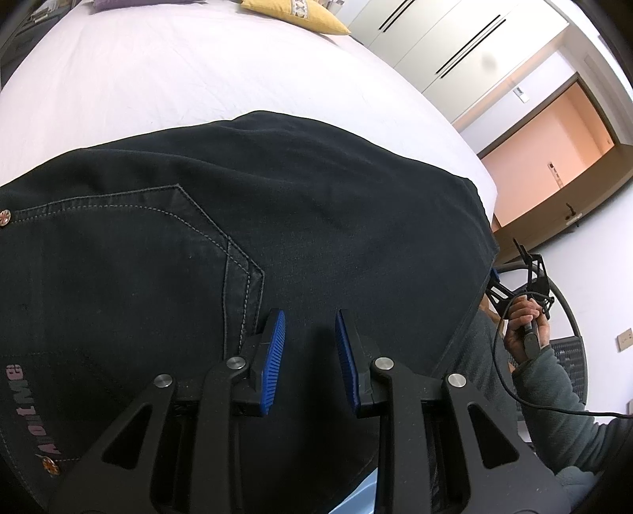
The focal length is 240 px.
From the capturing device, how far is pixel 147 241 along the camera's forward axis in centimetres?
10.3

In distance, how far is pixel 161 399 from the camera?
0.178 feet

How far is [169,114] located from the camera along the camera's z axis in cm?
17.8

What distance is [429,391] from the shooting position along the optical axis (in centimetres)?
6.4

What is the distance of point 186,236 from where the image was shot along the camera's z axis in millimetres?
115

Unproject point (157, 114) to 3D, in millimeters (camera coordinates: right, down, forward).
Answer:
(-144, -135, 171)

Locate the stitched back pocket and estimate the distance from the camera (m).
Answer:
(170, 240), 0.109 m

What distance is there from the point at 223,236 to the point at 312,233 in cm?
5.3

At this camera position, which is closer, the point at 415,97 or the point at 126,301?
the point at 126,301

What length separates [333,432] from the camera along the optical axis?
0.105 metres

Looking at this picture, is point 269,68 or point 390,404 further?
point 269,68

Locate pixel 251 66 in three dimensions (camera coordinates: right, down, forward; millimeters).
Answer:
(-90, -297, 293)

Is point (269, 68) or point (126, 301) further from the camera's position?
point (269, 68)

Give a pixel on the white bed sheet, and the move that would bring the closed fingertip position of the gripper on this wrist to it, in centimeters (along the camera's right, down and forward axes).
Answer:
[198,78], offset (-13.6, -25.3, 9.0)

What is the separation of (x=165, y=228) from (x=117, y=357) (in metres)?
0.069

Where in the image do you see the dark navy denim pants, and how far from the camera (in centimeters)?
(317, 221), 15.2 centimeters

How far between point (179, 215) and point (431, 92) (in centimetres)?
310.5

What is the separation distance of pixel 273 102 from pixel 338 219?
0.687 ft

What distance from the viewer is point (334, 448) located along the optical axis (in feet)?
0.329

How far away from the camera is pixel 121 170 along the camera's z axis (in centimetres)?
10.2
